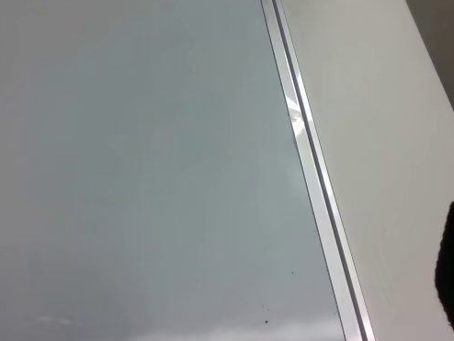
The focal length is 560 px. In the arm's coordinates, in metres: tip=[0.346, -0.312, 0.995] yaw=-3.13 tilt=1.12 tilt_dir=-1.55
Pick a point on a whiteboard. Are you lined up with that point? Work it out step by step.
Whiteboard: pixel (95, 110)
Where the gripper would land if lowered straight down: below the image
Error right in the image ~ -0.075 m
Error up in the image ~ 0.242 m
Image right, in the arm's axes = (cos(yaw), sin(yaw)) = (cos(-3.13), sin(-3.13)) = (-1.000, -0.012)
Image up, in the arm's axes = (-sin(yaw), cos(yaw)) = (0.012, -1.000)
Move = error right * image right + error up * image up = -0.075 * (-1.000, -0.012) + 0.242 * (0.012, -1.000) = (0.078, -0.241) m
New position = tip + move = (0.346, -0.312) + (0.078, -0.241) = (0.424, -0.553) m
Length of the move = sqrt(0.078**2 + (-0.241)**2) = 0.253 m
Lined up (within 0.02 m)? 0.253 >= 0.02, so no
